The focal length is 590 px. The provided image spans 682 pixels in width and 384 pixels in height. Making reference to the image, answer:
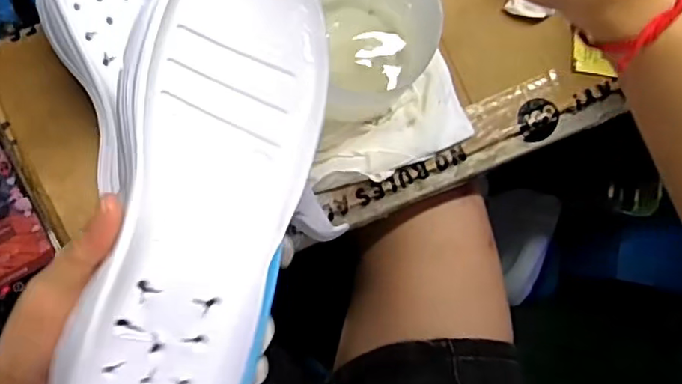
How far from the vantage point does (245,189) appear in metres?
0.277

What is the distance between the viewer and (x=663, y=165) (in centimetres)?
30.1

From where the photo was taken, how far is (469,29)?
48.0cm

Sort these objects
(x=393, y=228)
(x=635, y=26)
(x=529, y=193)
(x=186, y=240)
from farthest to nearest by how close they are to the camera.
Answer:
(x=529, y=193) → (x=393, y=228) → (x=186, y=240) → (x=635, y=26)

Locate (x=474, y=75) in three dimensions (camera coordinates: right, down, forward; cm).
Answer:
(10.3, -9.1, 47.9)

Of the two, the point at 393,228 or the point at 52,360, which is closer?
the point at 52,360

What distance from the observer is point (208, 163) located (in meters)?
0.271

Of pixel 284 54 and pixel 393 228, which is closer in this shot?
pixel 284 54

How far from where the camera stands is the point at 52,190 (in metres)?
0.424

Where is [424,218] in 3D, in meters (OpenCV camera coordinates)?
(0.071, 0.023, 0.520)

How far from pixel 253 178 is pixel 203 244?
0.128ft

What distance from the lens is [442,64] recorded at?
1.526ft

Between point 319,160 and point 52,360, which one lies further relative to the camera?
point 319,160

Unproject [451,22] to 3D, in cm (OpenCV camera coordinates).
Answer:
(8.5, -13.3, 48.2)

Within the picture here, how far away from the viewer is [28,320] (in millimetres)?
238

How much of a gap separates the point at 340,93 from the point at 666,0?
0.779 feet

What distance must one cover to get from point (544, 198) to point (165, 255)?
856 millimetres

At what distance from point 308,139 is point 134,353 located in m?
0.127

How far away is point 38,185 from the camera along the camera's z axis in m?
0.419

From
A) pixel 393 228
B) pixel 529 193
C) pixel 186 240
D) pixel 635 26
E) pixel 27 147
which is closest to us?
pixel 635 26

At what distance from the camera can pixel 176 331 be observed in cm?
25.9

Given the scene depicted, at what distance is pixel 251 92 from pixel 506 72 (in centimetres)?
26.2

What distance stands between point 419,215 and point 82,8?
31.0 cm
